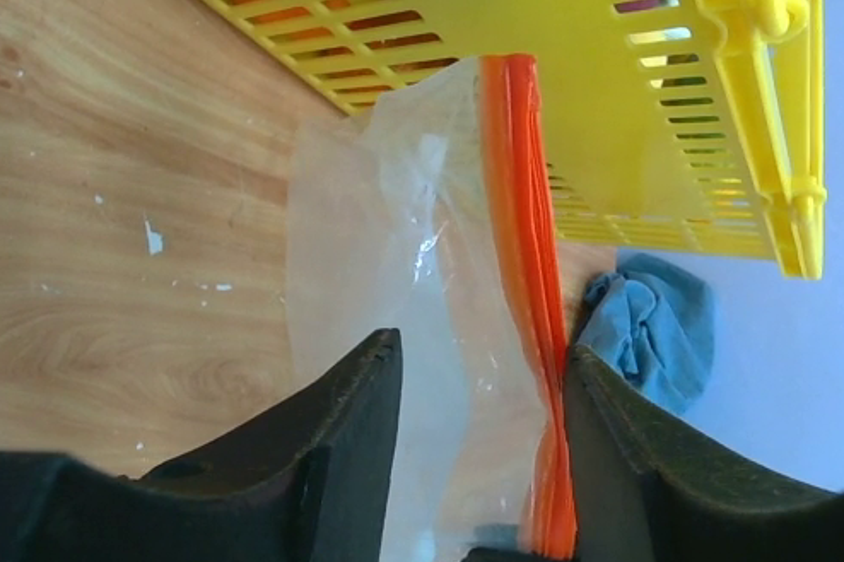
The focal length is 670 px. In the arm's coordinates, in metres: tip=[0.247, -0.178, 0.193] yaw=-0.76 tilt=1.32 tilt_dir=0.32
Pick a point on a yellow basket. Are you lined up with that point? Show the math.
Yellow basket: at (675, 48)
Where the gripper would land if it went straight down: (28, 349)
Offset right in the image ~ 0.100 m
Offset up in the image ~ 0.113 m
Image right, in the arm's axes = (cos(yaw), sin(yaw)) = (cos(-0.76), sin(-0.76)) = (0.725, -0.689)
Image up, in the arm's axes = (-sin(yaw), cos(yaw)) = (0.689, 0.725)
Move = offset right * image right + offset up * image up = 0.100 * (0.725, -0.689) + 0.113 * (0.689, 0.725) = (0.150, 0.013) m
Goal = tip + move = (0.247, -0.178) + (0.150, 0.013) = (0.397, -0.165) m
Distance to move = sqrt(0.150**2 + 0.013**2) = 0.151 m
Lined up (within 0.02 m)? 0.151 >= 0.02, so no
